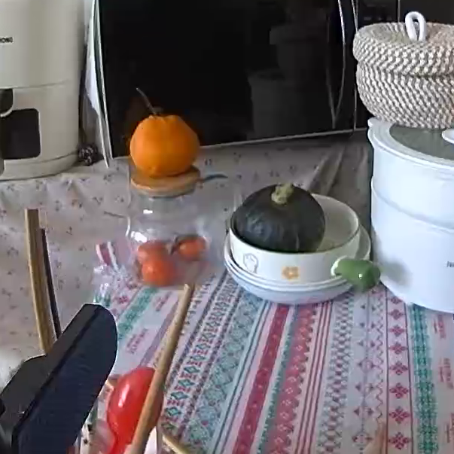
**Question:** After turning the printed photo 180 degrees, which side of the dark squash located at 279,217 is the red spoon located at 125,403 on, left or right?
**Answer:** right

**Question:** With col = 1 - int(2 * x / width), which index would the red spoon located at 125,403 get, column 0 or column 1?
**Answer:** column 1

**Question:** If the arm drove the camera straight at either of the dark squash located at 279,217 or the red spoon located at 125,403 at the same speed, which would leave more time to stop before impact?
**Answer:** the dark squash

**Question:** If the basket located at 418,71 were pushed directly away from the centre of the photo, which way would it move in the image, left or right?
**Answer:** right

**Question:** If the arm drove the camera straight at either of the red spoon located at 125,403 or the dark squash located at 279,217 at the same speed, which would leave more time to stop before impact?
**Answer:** the dark squash

